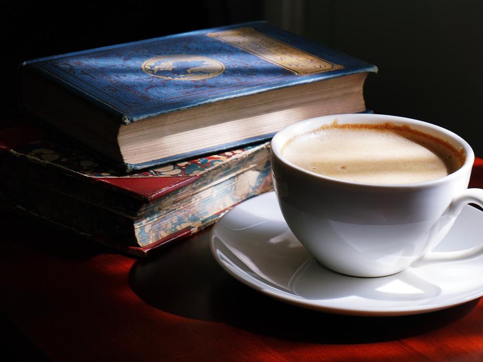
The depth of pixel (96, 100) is 45 cm.
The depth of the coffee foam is 41 cm.
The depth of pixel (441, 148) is 41 cm.
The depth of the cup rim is 43 cm.
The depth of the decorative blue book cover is 50 cm.
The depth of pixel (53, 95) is 49 cm.
